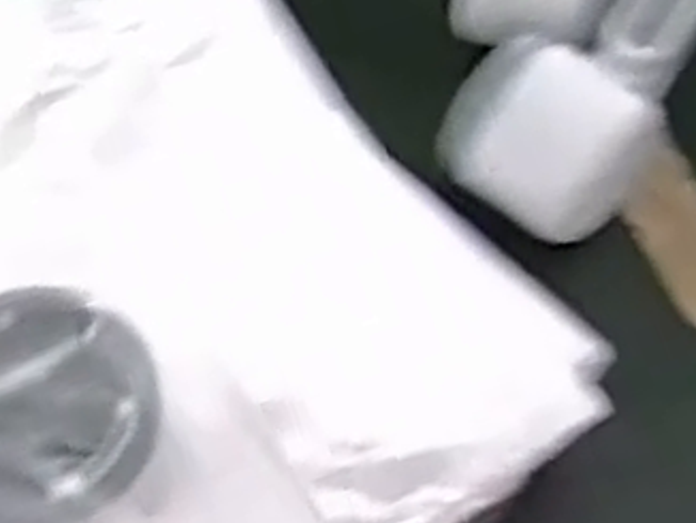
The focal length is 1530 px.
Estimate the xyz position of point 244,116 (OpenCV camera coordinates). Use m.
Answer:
(-0.034, -0.047, 0.500)

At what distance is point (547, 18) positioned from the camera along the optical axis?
54.1 cm

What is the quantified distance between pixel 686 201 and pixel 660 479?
0.10 m

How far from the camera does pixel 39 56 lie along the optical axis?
509 millimetres

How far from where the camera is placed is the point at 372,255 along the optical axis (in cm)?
49.2

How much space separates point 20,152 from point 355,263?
11.2cm

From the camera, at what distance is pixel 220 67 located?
0.51 meters

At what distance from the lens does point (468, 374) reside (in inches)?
18.71

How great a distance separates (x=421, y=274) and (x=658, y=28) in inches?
5.28

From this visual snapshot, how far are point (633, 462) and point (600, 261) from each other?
7.2 centimetres

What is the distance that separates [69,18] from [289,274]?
4.76 inches

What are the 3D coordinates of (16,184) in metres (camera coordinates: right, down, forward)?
(-0.103, -0.024, 0.475)

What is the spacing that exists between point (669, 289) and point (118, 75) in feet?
0.68

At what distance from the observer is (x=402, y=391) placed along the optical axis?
46.5 centimetres

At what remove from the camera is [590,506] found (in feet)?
1.74

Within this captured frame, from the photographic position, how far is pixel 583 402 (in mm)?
473

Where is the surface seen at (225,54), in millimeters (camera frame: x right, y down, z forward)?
(-41, -69, 511)

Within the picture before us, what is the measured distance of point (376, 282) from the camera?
0.49 m
